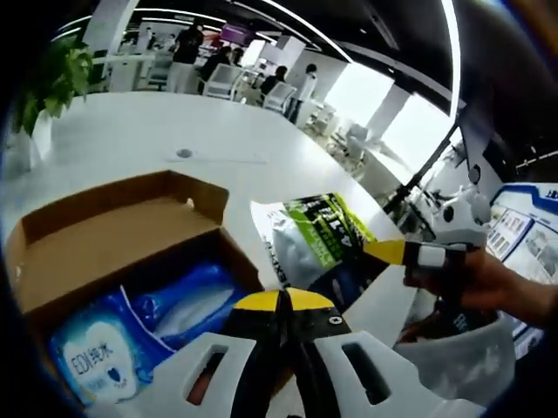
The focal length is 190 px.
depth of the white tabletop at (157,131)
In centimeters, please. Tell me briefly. Approximately 39 cm.
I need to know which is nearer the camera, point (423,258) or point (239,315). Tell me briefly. That's point (239,315).
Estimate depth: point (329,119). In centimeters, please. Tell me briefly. Close to 434 cm.
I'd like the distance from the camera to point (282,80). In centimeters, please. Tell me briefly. 270 cm or so.
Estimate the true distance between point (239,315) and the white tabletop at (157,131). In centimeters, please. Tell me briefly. About 53 cm apart.
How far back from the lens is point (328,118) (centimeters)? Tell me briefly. I'd say 434 cm.
